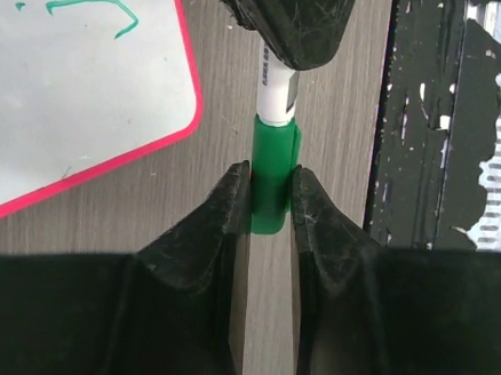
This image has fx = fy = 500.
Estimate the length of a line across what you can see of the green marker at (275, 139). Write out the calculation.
Actual span ≈ 1.3 cm
Opposite edges: (253, 138), (299, 142)
Span in pixels = sqrt((299 - 253)^2 + (142 - 138)^2) = 46 px
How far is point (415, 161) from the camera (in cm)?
41.8
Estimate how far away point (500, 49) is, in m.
0.420
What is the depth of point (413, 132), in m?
0.415
